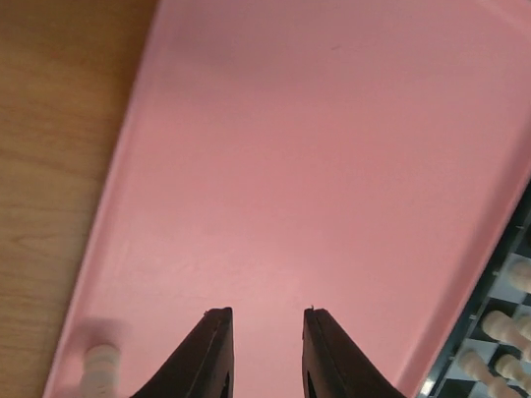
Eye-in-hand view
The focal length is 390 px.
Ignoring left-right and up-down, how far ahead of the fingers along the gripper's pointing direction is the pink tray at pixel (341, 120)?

About 117 mm.

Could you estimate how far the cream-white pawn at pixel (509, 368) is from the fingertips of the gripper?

Estimated at 248 mm.

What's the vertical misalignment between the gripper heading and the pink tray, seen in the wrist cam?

Just 24 mm up.

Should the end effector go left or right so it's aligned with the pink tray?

Right, no doubt.

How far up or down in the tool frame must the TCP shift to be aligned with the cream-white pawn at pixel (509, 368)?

It's 146 mm down in the gripper's frame.

